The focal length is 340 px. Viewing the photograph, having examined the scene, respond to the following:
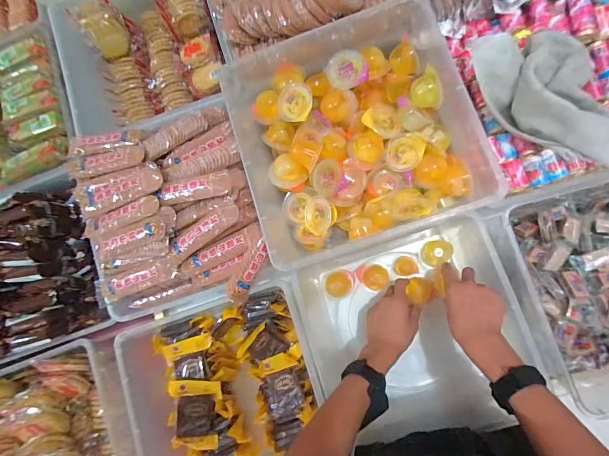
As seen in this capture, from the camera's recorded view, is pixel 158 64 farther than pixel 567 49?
Yes

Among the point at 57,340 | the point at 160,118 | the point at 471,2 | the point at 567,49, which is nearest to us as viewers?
the point at 567,49

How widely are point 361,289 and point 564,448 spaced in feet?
1.170

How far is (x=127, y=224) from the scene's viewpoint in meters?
0.522

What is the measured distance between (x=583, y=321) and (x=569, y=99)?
1.011 ft

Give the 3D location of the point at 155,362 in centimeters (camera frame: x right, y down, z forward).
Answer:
(-26.2, 23.5, 62.1)

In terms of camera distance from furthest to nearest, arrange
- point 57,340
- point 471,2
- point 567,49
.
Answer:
point 57,340, point 471,2, point 567,49

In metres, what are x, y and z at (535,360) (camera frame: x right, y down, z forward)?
(0.311, 0.178, 0.462)

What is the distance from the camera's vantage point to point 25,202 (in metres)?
0.608

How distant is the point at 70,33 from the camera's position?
584mm

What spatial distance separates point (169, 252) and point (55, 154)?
30.4 cm

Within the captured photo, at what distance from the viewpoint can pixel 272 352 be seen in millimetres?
578

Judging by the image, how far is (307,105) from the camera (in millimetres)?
479

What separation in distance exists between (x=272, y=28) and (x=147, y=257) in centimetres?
39.0

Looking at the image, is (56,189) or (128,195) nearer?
(128,195)

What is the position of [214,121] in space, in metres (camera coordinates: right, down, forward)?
(-0.146, -0.175, 0.550)

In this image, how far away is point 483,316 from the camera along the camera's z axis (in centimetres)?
46.9

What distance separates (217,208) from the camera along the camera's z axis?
50.9cm

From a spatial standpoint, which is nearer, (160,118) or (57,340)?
(160,118)

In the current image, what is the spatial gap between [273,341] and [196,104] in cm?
41.3

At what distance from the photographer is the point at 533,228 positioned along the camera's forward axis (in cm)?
53.0

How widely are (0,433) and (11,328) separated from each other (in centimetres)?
19.0

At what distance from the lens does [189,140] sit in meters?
0.543
